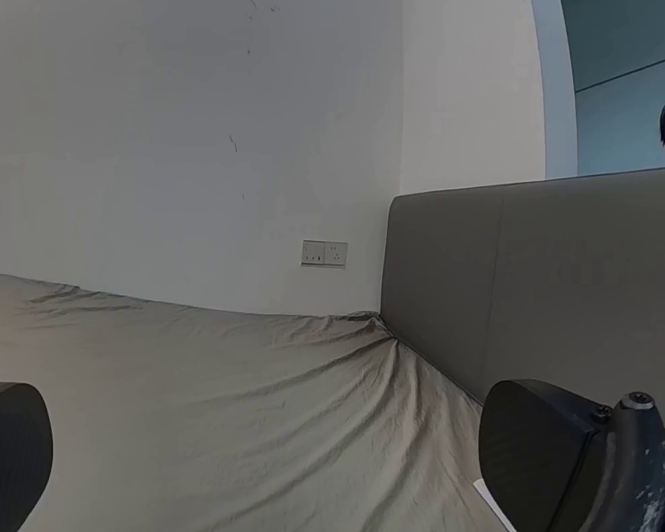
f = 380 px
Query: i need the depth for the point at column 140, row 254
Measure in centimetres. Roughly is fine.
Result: 136
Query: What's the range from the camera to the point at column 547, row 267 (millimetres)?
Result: 655
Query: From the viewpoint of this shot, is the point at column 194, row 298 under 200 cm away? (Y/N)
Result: Y
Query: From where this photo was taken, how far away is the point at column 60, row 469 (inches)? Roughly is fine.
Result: 16
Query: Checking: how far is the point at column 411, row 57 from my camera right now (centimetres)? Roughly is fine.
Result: 140
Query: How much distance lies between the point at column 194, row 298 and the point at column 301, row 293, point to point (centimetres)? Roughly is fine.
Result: 42
